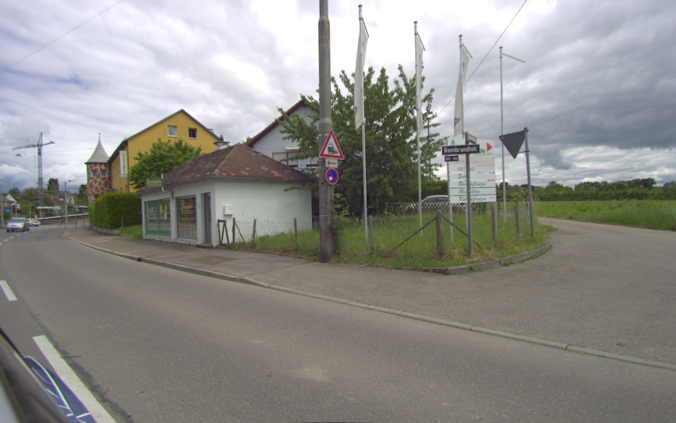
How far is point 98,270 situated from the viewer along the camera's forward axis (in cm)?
1002

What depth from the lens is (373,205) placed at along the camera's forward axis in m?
18.9

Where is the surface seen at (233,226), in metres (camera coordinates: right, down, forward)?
(-3.93, 0.61, 13.95)

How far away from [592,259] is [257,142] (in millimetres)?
24744

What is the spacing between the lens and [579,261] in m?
7.61

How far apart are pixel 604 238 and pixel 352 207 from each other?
1389 centimetres

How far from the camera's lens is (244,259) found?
10135mm

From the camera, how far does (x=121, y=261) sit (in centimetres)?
1243

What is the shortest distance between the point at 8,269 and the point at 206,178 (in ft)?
20.7

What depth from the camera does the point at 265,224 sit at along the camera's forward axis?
15021mm

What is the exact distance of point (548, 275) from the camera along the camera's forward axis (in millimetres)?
6511

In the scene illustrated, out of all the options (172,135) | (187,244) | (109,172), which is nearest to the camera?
(187,244)

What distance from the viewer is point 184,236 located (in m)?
16.6

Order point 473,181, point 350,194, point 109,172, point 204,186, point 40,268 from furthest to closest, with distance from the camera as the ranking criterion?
point 109,172 → point 350,194 → point 204,186 → point 40,268 → point 473,181

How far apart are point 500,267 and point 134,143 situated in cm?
3602

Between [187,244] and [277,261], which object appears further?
[187,244]

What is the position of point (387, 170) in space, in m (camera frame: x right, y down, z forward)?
(2.46, -1.76, 15.86)

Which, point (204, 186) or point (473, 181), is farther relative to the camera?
point (204, 186)

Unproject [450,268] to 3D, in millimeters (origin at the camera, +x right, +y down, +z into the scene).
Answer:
(2374, 1132, 7078)

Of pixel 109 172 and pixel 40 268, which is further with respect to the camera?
pixel 109 172

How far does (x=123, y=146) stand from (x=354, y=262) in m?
33.5

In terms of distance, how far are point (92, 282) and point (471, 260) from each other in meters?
8.57

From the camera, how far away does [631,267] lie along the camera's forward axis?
687 centimetres
